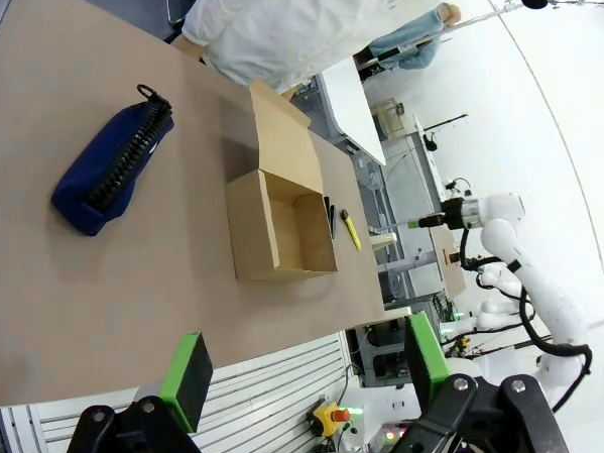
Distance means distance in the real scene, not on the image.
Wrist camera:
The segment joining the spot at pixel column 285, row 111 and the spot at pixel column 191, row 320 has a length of 49.9 centimetres.
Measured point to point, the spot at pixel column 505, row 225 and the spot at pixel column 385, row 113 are 375.8 centimetres apart.
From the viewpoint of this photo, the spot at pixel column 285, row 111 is 79.1 centimetres away.
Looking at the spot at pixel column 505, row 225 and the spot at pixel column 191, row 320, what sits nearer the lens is the spot at pixel column 191, row 320.
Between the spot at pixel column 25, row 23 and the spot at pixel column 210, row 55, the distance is 50.8 centimetres.
